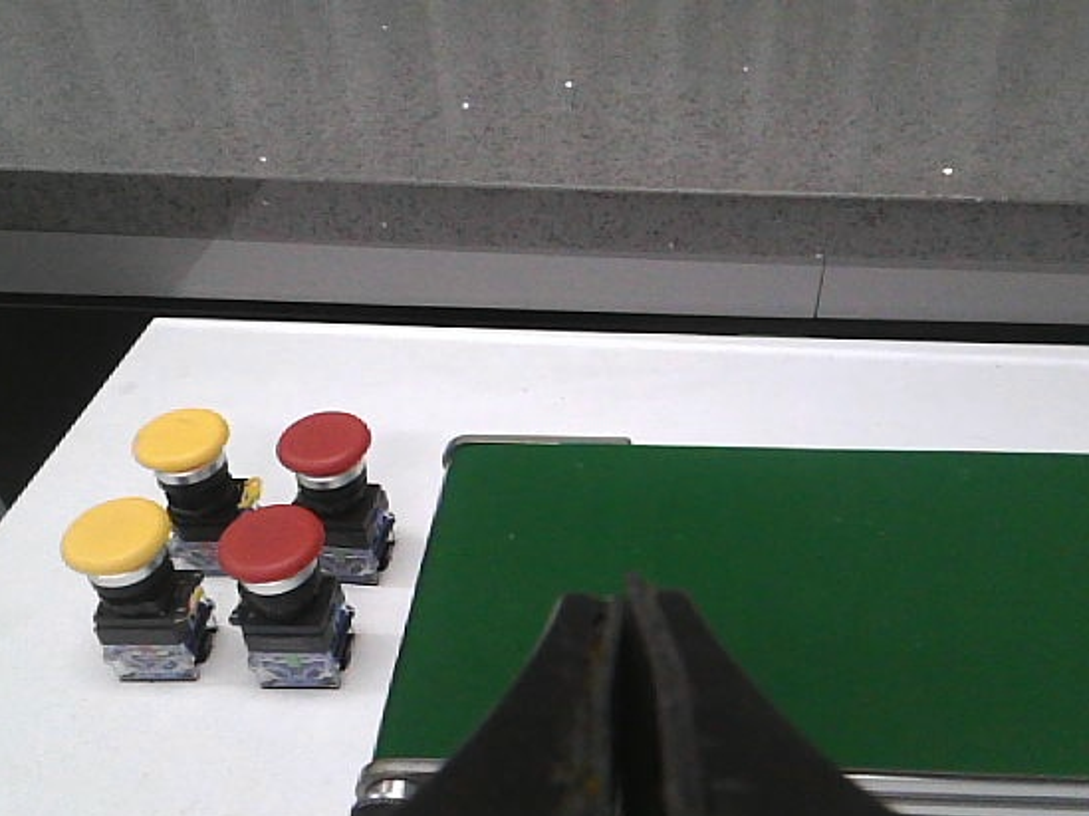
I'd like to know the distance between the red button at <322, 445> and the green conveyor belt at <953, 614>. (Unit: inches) Measured in 3D, the distance from the red button at <322, 445> to the green conveyor belt at <953, 614> is 10.0 inches.
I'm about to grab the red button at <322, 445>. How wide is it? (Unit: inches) The red button at <322, 445> measures 1.5 inches across.
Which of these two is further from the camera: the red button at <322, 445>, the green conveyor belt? In terms of distance to the camera, between the red button at <322, 445> and the green conveyor belt the larger belongs to the red button.
